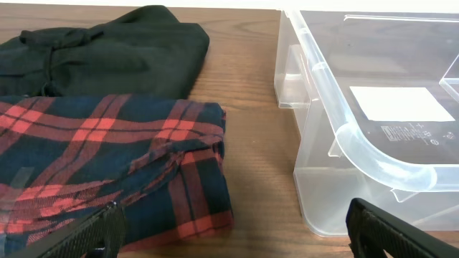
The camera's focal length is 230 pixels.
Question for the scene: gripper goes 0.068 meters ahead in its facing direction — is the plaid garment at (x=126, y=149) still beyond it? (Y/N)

Y.

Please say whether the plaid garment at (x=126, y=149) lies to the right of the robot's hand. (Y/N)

N.

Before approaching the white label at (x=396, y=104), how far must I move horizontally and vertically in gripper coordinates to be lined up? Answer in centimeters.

Right 24 centimeters and down 4 centimeters.

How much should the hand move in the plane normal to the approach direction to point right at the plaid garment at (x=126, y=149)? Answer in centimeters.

Left 9 centimeters and down 4 centimeters.

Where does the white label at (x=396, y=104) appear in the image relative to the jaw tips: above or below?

Above.

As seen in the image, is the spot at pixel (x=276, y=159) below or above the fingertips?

Above.

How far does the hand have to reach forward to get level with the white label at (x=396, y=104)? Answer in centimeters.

About 25 centimeters.

